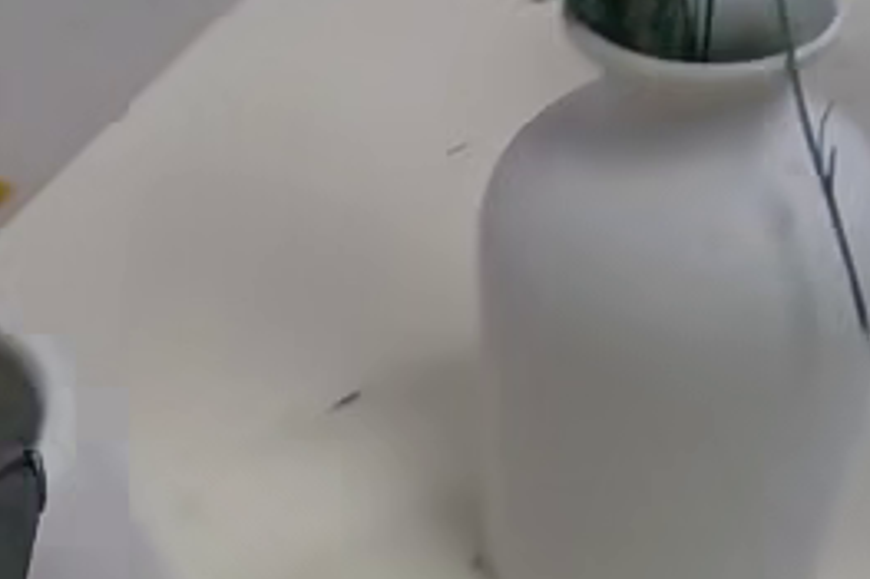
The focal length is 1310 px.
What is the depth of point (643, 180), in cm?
21.5
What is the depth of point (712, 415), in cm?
22.9
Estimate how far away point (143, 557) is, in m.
0.19
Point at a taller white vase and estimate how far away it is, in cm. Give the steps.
Location: (683, 355)
Edges: (485, 320), (856, 312)
Apparent span = √((856 - 485)² + (320 - 312)²) = 371 px
Real span ≈ 6.5 cm
Distance from the camera = focal length · real span / apparent span = 1310 · 6.5 / 371 = 23.0 cm
